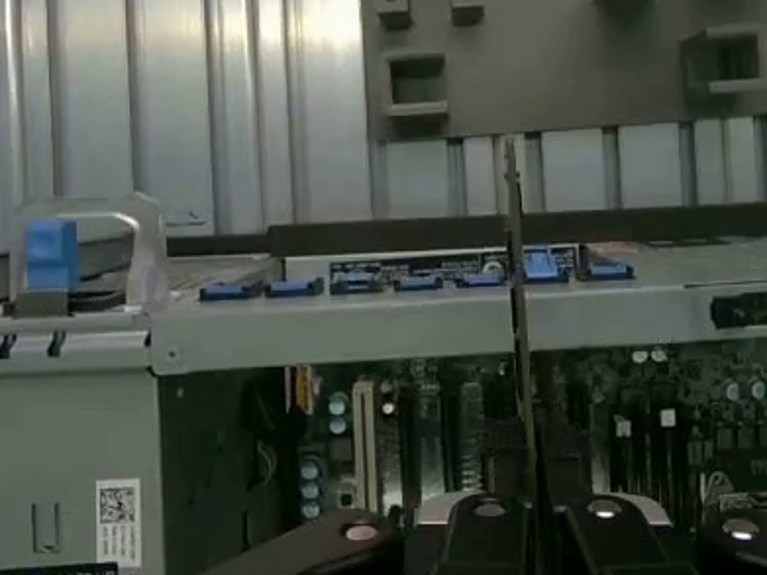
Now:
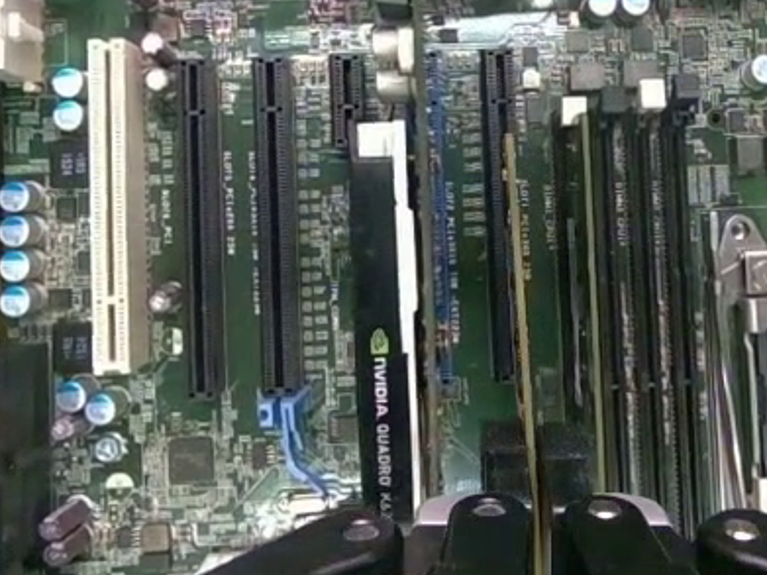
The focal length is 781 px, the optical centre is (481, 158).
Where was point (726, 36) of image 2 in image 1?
[713, 364]
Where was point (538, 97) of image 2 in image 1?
[602, 410]
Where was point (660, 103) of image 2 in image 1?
[672, 423]
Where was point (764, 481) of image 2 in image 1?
out of view
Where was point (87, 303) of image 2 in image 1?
hidden
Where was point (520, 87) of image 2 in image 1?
[591, 399]
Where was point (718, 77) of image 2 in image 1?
[707, 389]
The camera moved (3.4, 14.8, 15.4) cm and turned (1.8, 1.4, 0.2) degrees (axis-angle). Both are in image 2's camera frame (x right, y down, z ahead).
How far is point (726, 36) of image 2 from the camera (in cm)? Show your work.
In image 1: (713, 364)
Lens distortion: small
Corrected for the turn = (713, 364) rotated by (-1.8, -1.4, -0.2) degrees = (695, 388)
Parallax in y = 388 - 36 = 352 px
Pixels from centre = 388 - 158 = 230 px
Depth = (focal length * move down - pixels from centre * move ahead) / parallax = (781 * 14.8 - 230 * 15.4) / 352 = (11558.8 - 3542) / 352 = 8016.8 / 352 = 22.8 cm
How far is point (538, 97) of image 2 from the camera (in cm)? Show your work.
In image 1: (602, 410)
Lens distortion: small
Corrected for the turn = (602, 410) rotated by (-1.8, -1.4, -0.2) degrees = (585, 436)
Parallax in y = 436 - 97 = 339 px
Pixels from centre = 436 - 158 = 278 px
Depth = (focal length * move down - pixels from centre * move ahead) / parallax = (781 * 14.8 - 278 * 15.4) / 339 = (11558.8 - 4281.2) / 339 = 7277.6 / 339 = 21.5 cm
